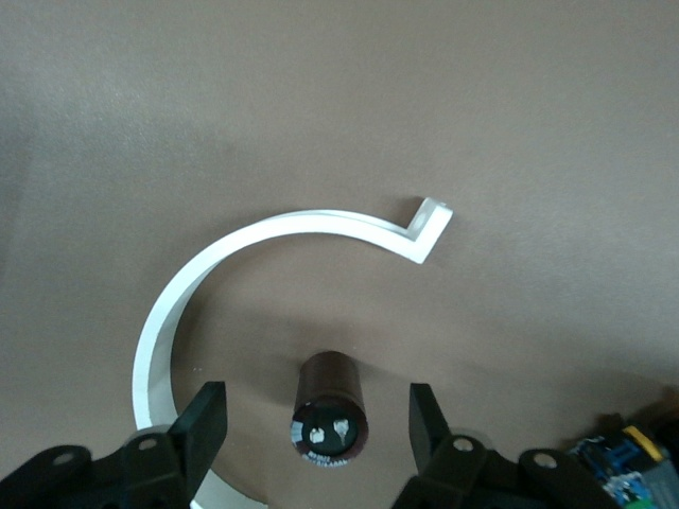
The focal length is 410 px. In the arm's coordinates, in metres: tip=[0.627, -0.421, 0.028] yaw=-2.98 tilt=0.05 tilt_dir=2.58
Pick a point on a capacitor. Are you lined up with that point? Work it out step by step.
Capacitor: at (330, 415)
Where the gripper would land: (317, 414)
Error right in the image ≈ 0.006 m
Error up in the image ≈ 0.006 m
Image right, in the arm's axes = (cos(yaw), sin(yaw)) = (cos(-2.98), sin(-2.98)) = (-0.987, -0.161)
Image up, in the arm's axes = (-sin(yaw), cos(yaw)) = (0.161, -0.987)
Move = error right * image right + error up * image up = 0.006 * (-0.987, -0.161) + 0.006 * (0.161, -0.987) = (-0.005, -0.007) m
New position = tip + move = (0.627, -0.421) + (-0.005, -0.007) = (0.622, -0.428) m
Length of the move = sqrt((-0.005)^2 + (-0.007)^2) = 0.009 m
Lined up (within 0.02 m)? 0.009 < 0.02, so yes
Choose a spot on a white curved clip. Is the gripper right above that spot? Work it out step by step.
White curved clip: at (189, 278)
Where the gripper would land: (317, 414)
Error right in the image ≈ -0.049 m
Error up in the image ≈ 0.056 m
Image right, in the arm's axes = (cos(yaw), sin(yaw)) = (cos(-2.98), sin(-2.98)) = (-0.987, -0.161)
Image up, in the arm's axes = (-sin(yaw), cos(yaw)) = (0.161, -0.987)
Move = error right * image right + error up * image up = -0.049 * (-0.987, -0.161) + 0.056 * (0.161, -0.987) = (0.057, -0.047) m
New position = tip + move = (0.627, -0.421) + (0.057, -0.047) = (0.684, -0.468) m
Length of the move = sqrt(0.057^2 + (-0.047)^2) = 0.074 m
Lined up (within 0.02 m)? 0.074 >= 0.02, so no
